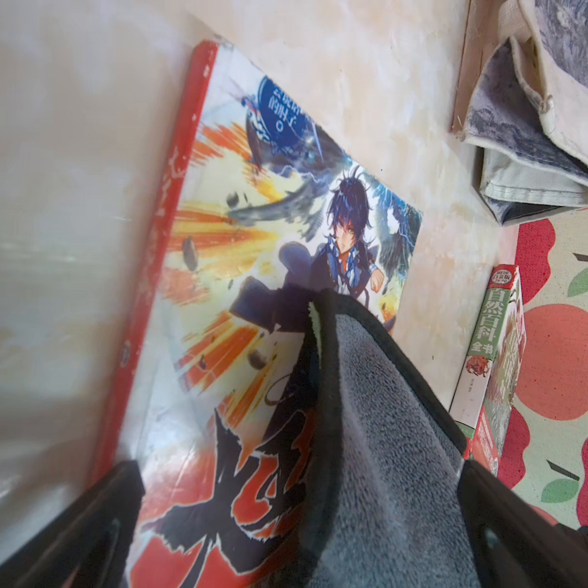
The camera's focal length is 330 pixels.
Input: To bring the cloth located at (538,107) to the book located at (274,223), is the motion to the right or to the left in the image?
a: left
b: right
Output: a: left
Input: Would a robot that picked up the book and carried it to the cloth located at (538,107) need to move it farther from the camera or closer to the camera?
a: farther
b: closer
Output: a: farther
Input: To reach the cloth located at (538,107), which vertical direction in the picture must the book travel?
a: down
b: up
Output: b: up
